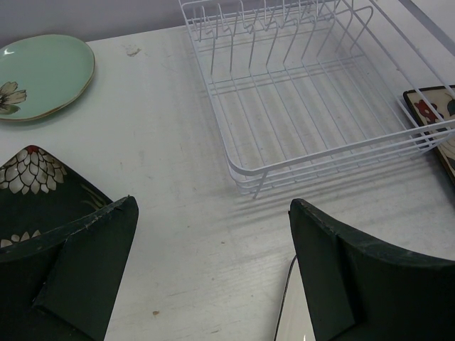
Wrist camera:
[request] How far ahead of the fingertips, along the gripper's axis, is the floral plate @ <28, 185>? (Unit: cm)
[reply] 13.6
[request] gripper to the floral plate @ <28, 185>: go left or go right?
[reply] left
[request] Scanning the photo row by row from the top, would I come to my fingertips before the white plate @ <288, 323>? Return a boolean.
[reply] true
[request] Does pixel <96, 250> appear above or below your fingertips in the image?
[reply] below
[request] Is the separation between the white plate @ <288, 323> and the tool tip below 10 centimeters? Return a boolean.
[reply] false
